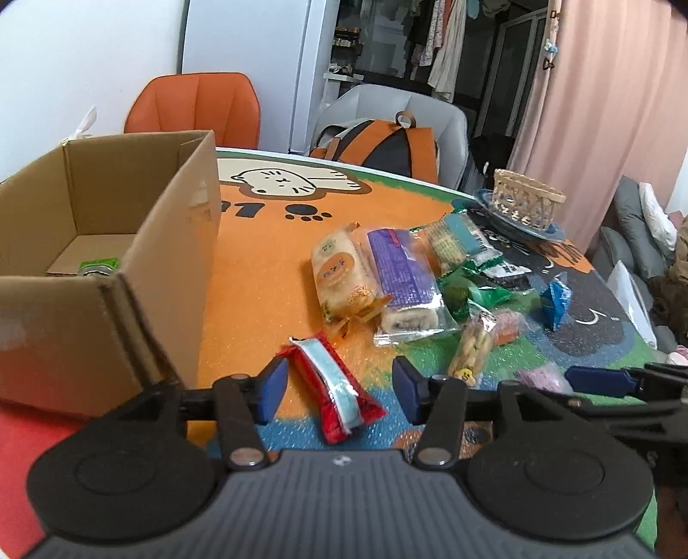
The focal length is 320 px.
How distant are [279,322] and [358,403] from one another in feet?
0.277

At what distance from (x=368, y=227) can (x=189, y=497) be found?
1.081 feet

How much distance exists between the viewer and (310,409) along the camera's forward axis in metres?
0.165

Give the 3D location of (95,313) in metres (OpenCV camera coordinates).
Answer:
(-0.076, 0.008, 0.078)

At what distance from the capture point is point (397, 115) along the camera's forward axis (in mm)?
789

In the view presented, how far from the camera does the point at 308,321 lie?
21.9cm

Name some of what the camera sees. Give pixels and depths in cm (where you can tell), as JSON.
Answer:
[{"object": "green packet", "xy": [96, 266]}, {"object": "purple roll cake", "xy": [401, 280], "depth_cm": 22.4}, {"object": "printed table mat", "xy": [265, 258], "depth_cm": 27.1}, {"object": "open cardboard box", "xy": [102, 241], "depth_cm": 23.8}]

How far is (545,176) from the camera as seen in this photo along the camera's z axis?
138.0 cm

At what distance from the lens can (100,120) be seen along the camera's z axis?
0.658 meters

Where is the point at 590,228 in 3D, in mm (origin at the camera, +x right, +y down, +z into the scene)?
(1542, -360, 1523)

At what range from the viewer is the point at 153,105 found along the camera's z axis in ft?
2.656

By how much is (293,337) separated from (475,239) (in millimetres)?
183

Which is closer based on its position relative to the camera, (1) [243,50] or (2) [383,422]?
(2) [383,422]

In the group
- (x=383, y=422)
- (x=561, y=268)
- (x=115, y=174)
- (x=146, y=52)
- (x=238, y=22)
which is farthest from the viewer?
(x=238, y=22)

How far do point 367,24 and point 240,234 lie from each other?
3328mm

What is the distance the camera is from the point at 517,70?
1.901 metres

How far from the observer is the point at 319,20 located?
2.653 ft

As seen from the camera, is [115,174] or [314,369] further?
[115,174]
